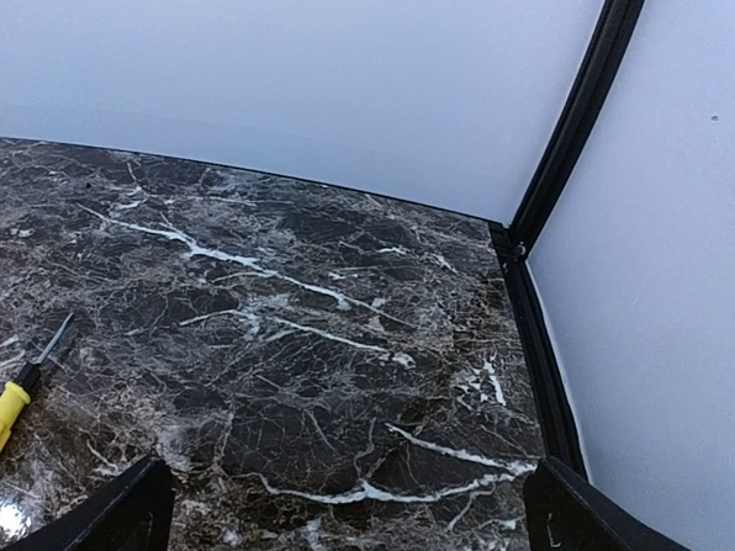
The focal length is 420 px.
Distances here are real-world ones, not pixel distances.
Q: I want to know how far pixel column 431, row 276 is from pixel column 246, row 462.
A: The direct distance between pixel column 431, row 276 and pixel column 246, row 462 works out to 22.7cm.
Q: Now determine: pixel column 53, row 349 or pixel column 371, row 258, which is farther from the camera?
A: Of pixel column 53, row 349 and pixel column 371, row 258, the one with the larger depth is pixel column 371, row 258.
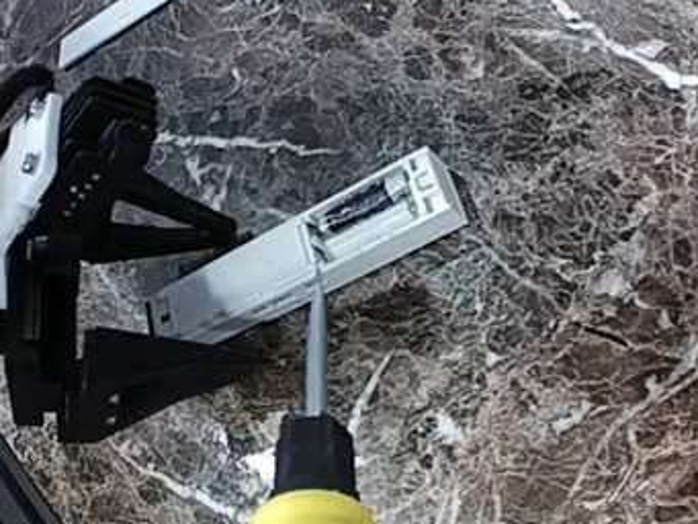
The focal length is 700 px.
Q: I want to know how far pixel column 649, row 33 is from pixel column 639, row 54.
A: The direct distance between pixel column 649, row 33 and pixel column 639, row 54 works out to 1.0cm.
Q: Now determine: pixel column 324, row 277 or pixel column 236, row 29, which is farther from the camera?
A: Of pixel column 324, row 277 and pixel column 236, row 29, the one with the larger depth is pixel column 236, row 29.
